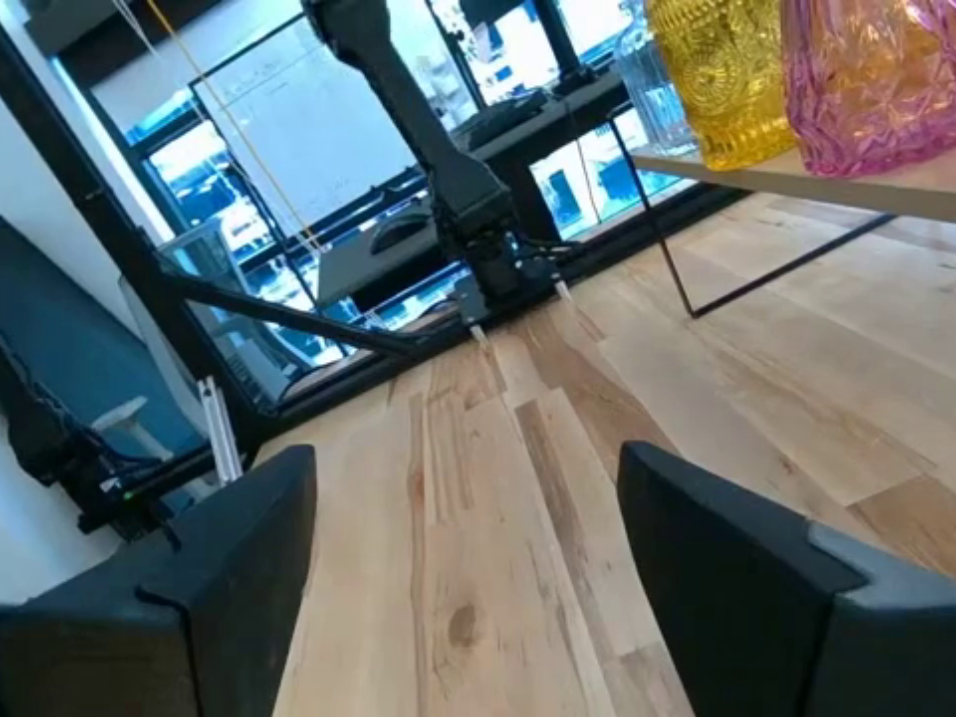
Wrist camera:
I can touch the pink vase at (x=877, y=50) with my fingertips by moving 15 cm to the right, 8 cm up and 15 cm forward.
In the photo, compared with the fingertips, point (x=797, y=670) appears lower.
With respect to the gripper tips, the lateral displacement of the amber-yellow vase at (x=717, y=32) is 14 cm to the right.
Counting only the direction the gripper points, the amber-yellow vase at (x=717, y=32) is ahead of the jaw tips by 25 cm.
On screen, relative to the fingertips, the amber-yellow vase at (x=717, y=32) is higher.
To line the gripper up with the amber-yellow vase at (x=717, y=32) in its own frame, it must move 9 cm up.
